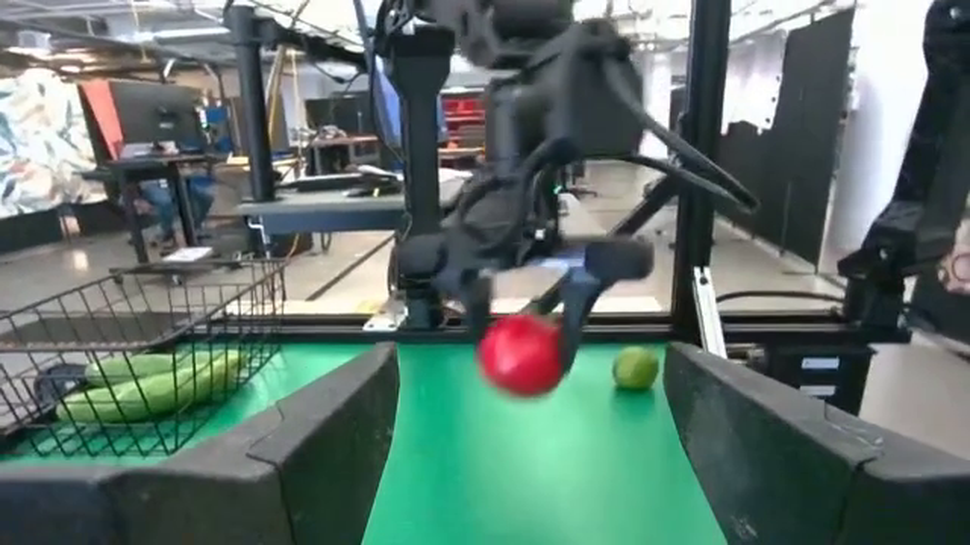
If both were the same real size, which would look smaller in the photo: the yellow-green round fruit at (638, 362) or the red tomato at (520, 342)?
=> the yellow-green round fruit
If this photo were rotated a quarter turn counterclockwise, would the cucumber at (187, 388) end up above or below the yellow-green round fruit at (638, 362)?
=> below
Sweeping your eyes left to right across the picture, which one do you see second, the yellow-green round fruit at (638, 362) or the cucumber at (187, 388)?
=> the yellow-green round fruit
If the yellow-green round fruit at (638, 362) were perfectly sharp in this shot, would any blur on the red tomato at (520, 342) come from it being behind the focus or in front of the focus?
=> in front of the focus
